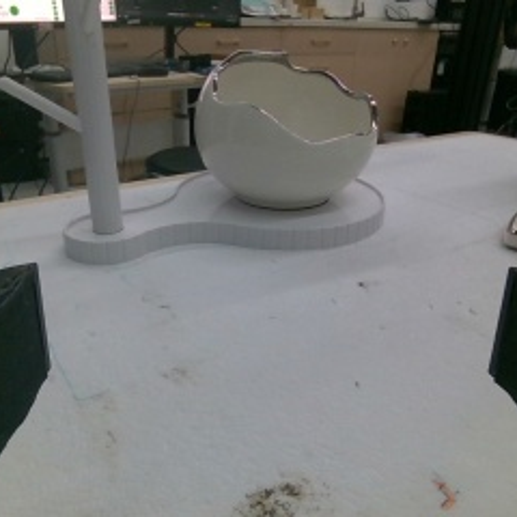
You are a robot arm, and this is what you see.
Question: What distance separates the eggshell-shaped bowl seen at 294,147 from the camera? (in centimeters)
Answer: It's about 30.0 centimeters away.

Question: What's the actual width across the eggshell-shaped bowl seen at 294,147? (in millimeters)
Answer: Looks like 122 millimeters.

